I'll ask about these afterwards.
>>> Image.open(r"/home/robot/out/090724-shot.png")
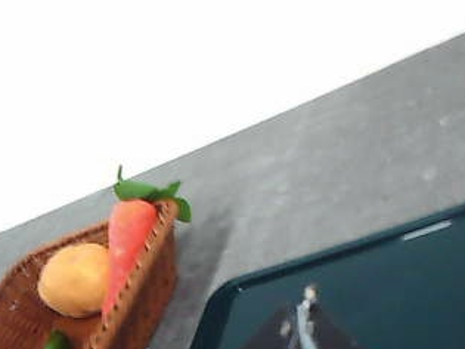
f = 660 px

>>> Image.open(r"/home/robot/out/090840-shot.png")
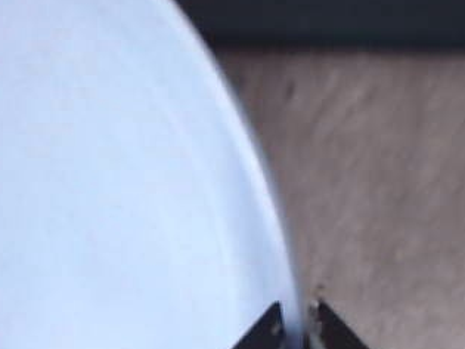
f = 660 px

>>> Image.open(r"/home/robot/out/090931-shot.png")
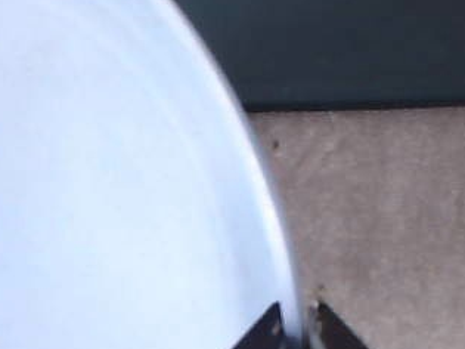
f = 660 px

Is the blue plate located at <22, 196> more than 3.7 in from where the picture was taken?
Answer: Yes.
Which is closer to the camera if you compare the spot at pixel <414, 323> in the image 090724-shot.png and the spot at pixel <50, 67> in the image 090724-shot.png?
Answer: The spot at pixel <414, 323> in the image 090724-shot.png.
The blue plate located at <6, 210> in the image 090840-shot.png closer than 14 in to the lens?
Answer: Yes.
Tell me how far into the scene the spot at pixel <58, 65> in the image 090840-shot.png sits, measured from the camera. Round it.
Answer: Approx. 6 in.
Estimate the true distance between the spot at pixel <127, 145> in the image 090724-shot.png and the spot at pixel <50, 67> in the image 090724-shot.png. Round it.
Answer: Approx. 5 in.
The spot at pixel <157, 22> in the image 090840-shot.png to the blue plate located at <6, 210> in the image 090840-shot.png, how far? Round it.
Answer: Approx. 3 in.
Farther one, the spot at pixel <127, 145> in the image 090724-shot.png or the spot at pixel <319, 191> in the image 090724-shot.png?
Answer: The spot at pixel <127, 145> in the image 090724-shot.png.
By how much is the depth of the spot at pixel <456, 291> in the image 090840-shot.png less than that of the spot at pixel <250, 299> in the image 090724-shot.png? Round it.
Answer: 10 in.
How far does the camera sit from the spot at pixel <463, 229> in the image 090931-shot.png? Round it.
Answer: Approx. 11 in.
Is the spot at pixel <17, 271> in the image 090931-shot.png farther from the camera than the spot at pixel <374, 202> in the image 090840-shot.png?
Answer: No.
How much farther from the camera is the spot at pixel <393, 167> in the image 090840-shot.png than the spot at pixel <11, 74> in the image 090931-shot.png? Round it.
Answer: 4 in.
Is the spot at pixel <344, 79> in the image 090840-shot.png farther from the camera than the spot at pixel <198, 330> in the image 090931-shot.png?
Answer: Yes.
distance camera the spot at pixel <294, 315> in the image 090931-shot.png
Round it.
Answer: Approx. 5 in.
